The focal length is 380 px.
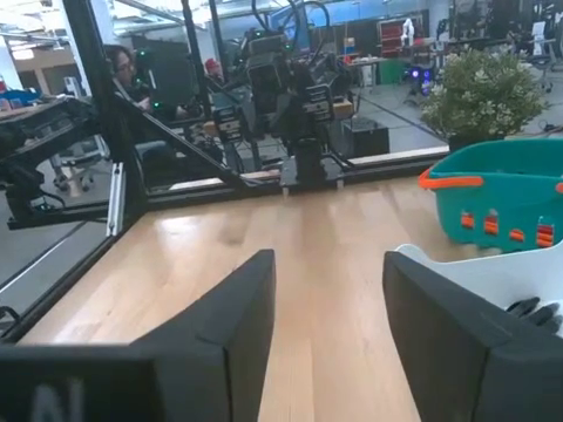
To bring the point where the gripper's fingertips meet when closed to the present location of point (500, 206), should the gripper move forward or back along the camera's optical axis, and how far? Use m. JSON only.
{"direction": "forward", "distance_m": 0.289}

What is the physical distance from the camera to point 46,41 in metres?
3.980

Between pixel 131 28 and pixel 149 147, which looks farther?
pixel 131 28

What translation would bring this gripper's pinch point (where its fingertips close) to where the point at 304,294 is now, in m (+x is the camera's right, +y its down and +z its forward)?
(0.011, 0.075, 0.314)

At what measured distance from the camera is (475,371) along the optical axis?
0.062 meters

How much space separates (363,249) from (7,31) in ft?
15.490

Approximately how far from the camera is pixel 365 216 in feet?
1.988

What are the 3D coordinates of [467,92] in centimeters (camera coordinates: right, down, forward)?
(27.2, -17.4, 54.1)

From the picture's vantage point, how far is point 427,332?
7.8 cm

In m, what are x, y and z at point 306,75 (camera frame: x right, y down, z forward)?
(0.041, -0.216, 0.603)

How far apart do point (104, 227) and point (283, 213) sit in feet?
1.180

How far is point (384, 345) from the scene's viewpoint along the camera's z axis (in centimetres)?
32.7

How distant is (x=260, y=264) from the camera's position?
3.62 inches

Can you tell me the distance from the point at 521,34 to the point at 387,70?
1.562 metres

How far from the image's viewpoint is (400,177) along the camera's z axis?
0.748 metres

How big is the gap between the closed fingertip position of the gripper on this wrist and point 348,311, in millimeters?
291

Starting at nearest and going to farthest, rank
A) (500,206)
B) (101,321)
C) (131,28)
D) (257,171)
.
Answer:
(500,206), (101,321), (257,171), (131,28)

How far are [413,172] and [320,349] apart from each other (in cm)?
50.0

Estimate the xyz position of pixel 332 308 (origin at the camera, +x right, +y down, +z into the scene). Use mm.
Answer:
(53, 101, 389)

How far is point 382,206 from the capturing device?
0.632m

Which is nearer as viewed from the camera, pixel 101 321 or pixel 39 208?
pixel 101 321

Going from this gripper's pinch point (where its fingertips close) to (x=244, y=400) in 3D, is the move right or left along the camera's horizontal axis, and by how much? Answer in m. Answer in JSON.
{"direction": "left", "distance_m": 0.022}

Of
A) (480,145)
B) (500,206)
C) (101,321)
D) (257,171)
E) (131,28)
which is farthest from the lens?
(131,28)

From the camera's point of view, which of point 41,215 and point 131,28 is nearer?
point 41,215

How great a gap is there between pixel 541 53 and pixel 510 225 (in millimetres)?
4780

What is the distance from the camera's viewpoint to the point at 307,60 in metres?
0.634
